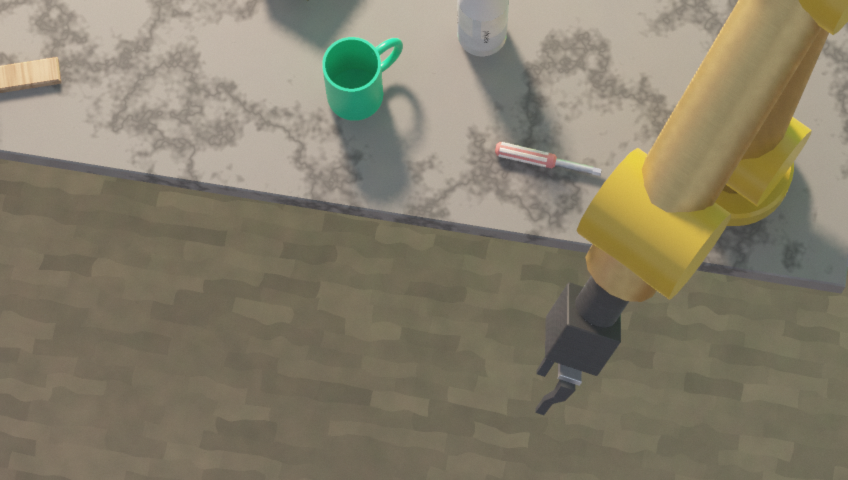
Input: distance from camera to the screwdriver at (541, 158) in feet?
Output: The depth at the screwdriver at (541, 158) is 8 feet.
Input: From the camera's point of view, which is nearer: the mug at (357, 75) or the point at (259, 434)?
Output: Depth-wise, of the mug at (357, 75) and the point at (259, 434), the nearer is the mug at (357, 75).
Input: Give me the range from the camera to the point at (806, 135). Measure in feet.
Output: The distance between the lens and the point at (806, 135) is 8 feet.
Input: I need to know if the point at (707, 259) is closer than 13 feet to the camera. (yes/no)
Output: yes
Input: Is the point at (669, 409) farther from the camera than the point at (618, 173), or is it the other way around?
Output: Ranking the point at (669, 409) and the point at (618, 173) by depth, the farther comes out as the point at (669, 409).
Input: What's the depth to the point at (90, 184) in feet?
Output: The distance from the camera to the point at (90, 184) is 11 feet.
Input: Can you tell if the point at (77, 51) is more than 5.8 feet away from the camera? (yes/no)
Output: yes
